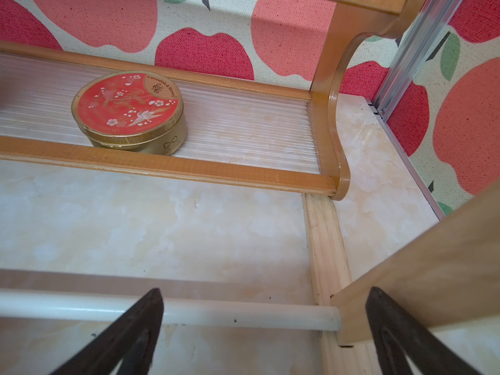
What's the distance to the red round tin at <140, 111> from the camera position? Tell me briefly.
Roughly 20.9 centimetres.

